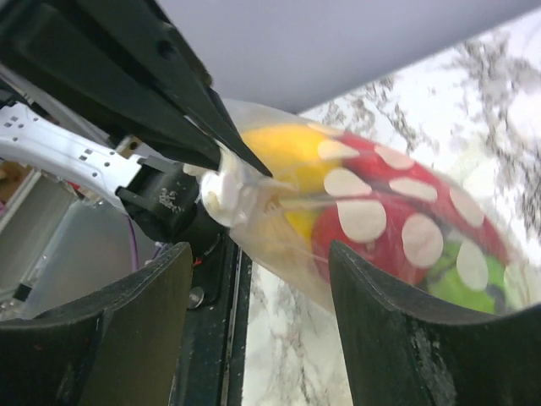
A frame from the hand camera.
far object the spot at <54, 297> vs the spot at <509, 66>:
spot at <54, 297>
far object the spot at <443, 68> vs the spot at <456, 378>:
spot at <443, 68>
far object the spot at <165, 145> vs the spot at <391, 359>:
spot at <165, 145>
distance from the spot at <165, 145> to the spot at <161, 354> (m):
0.117
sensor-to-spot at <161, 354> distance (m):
0.106
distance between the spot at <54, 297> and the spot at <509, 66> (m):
0.822
